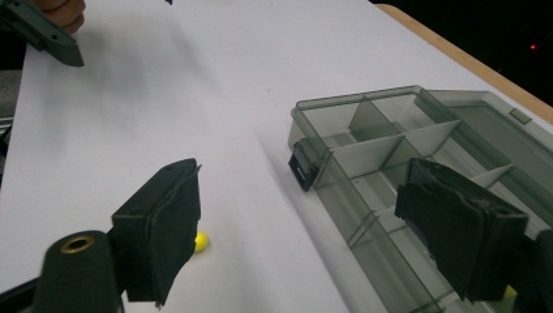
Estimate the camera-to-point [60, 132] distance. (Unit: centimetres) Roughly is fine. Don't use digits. Twenty-one centimetres
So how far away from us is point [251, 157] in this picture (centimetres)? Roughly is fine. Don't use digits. Twenty-two centimetres
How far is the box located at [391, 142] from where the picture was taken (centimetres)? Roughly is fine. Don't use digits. Twenty centimetres
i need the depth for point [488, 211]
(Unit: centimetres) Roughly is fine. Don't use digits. Six centimetres
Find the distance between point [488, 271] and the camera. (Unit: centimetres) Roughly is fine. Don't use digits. Seven centimetres
